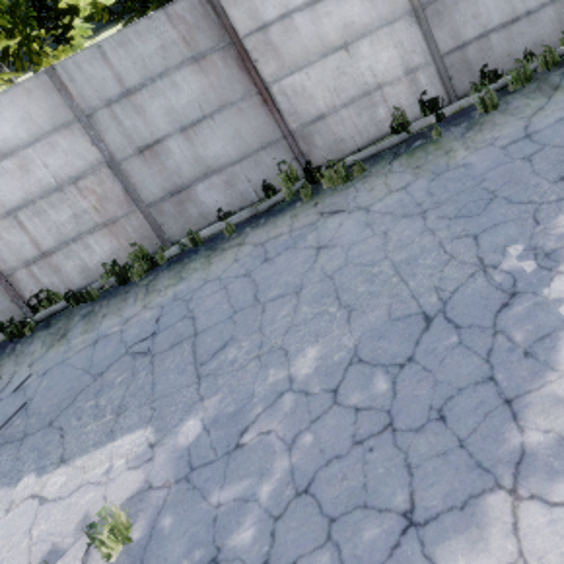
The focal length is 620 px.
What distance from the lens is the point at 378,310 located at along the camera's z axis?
739cm

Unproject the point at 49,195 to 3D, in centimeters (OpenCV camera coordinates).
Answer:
(-402, -157, 1101)

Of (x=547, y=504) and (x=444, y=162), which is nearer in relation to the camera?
(x=547, y=504)

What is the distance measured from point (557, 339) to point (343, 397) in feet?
7.15

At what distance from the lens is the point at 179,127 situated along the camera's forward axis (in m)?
10.5

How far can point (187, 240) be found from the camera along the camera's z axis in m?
11.2

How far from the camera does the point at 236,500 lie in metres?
6.37

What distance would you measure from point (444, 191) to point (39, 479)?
6263 millimetres

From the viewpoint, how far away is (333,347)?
730 cm

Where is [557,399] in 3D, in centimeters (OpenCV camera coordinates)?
(232, 95, 536)

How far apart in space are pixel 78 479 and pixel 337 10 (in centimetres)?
744

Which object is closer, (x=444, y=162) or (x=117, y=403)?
(x=117, y=403)

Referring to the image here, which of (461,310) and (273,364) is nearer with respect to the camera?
(461,310)

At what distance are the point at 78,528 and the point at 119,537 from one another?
0.77 meters

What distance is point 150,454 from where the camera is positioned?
24.7ft

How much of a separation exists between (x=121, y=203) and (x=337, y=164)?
3956 mm

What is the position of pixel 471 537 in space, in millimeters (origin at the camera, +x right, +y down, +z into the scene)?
(1415, 1829, 4936)

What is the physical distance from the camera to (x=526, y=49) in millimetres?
9845

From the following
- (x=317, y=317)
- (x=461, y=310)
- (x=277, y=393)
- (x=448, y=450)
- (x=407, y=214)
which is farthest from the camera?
(x=407, y=214)

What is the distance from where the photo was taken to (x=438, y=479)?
213 inches

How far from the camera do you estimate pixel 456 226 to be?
7.84 m

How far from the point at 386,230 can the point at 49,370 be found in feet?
18.4

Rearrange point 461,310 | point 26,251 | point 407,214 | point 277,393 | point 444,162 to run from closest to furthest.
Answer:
point 461,310
point 277,393
point 407,214
point 444,162
point 26,251
